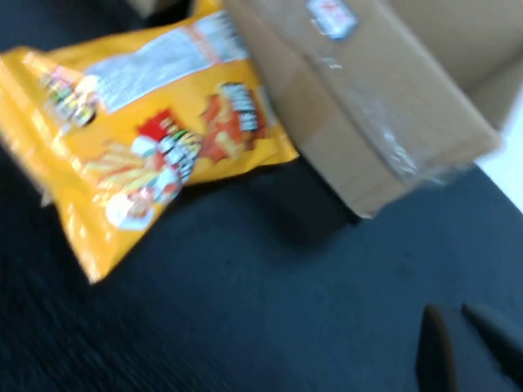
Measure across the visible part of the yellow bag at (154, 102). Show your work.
Physical size ≈ 21.6 cm
Endpoints: (34, 178), (243, 47)
Size in pixels = √((243 - 34)² + (178 - 47)²) = 247 px
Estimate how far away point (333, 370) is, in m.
0.451
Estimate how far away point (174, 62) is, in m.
0.400
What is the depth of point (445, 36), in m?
0.529
